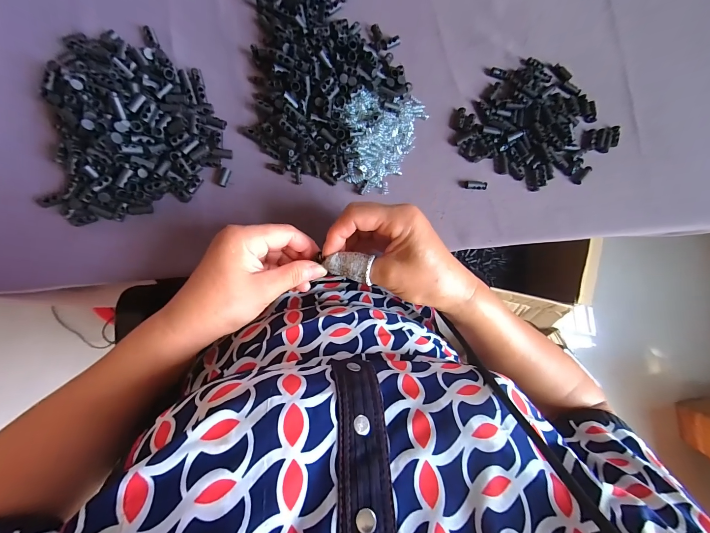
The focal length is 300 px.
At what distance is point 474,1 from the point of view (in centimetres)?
35.0

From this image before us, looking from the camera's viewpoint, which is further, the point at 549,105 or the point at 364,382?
the point at 549,105

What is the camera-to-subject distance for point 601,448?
23.7 cm

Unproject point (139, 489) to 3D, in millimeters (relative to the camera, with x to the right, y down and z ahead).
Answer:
(-107, 112, 150)

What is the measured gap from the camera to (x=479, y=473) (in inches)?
6.76

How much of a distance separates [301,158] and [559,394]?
0.34 metres

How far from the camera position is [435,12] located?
342 millimetres

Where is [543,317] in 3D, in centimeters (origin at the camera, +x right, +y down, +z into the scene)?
(45.8, 12.4, 72.9)

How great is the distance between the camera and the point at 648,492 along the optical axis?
19.6cm

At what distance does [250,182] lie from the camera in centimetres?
30.8

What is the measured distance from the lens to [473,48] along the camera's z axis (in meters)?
0.35

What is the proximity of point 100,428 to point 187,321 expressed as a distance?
0.09 m

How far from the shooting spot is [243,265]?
0.743ft

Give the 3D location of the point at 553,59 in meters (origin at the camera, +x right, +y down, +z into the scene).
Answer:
(0.241, -0.251, 0.363)

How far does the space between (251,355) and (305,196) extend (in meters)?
0.17

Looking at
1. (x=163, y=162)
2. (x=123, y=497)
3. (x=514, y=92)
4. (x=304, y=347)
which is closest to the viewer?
(x=123, y=497)

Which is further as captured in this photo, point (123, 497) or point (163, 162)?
point (163, 162)

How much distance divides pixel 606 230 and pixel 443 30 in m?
0.31

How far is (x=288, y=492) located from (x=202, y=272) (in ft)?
0.50

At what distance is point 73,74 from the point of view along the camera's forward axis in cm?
26.4

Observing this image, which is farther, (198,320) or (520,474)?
(198,320)

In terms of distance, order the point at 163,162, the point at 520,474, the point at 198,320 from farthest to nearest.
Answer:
1. the point at 163,162
2. the point at 198,320
3. the point at 520,474

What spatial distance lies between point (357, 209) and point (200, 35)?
0.26m
